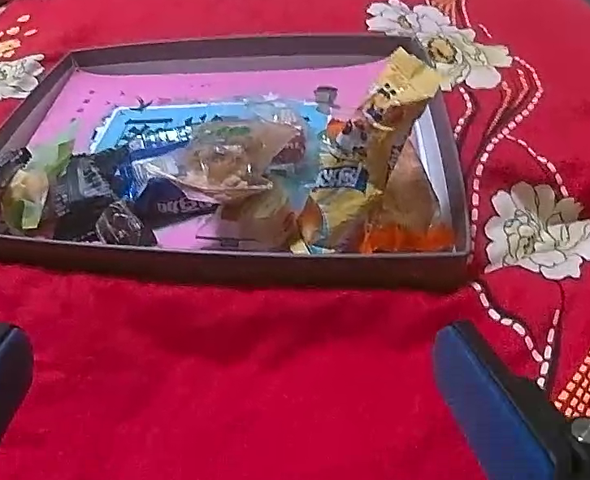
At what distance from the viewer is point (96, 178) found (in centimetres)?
26.7

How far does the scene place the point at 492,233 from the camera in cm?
26.9

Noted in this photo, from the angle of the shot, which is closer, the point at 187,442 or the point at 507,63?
the point at 187,442

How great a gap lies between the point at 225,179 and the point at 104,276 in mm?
79

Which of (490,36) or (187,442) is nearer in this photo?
(187,442)

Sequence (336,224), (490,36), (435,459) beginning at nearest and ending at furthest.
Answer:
(435,459) → (336,224) → (490,36)

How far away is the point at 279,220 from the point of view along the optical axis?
0.814 feet

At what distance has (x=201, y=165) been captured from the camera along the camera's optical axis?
237mm

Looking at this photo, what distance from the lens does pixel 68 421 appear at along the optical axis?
199 millimetres

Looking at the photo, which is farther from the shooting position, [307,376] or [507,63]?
[507,63]

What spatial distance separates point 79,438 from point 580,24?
1.878ft

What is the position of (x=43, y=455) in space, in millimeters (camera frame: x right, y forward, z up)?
(-107, 187, -99)

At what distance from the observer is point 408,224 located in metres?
0.240

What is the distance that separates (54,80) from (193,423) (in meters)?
0.318

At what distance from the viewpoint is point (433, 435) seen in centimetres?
18.6

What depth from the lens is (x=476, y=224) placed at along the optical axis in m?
0.269

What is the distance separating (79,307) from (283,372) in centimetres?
10.5

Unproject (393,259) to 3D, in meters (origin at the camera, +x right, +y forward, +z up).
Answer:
(0.043, 0.216, -0.009)

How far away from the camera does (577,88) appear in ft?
1.095

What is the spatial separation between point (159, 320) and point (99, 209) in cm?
8.2

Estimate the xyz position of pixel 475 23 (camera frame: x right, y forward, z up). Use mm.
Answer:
(199, 475, 224)

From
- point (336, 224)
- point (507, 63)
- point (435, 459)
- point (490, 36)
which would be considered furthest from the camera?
point (490, 36)

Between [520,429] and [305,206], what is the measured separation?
0.597ft
